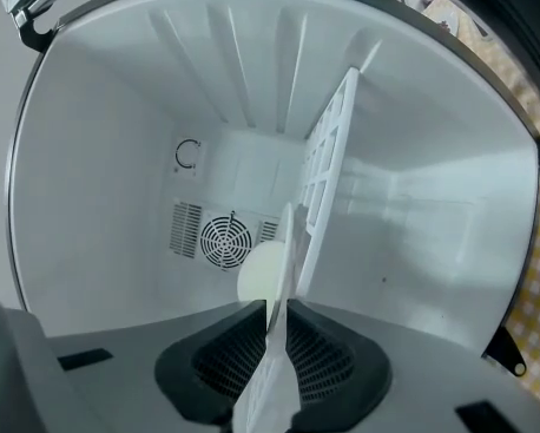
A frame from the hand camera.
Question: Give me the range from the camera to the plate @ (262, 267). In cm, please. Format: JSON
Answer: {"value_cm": 15.8}

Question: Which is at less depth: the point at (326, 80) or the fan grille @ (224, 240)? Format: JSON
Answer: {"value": "point at (326, 80)"}

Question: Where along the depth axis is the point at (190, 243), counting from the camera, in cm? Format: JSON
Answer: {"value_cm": 27.6}

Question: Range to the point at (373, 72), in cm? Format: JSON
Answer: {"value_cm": 8.4}

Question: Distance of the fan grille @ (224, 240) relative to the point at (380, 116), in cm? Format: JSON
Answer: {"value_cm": 24.6}

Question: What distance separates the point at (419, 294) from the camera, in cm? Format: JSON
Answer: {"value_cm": 16.9}

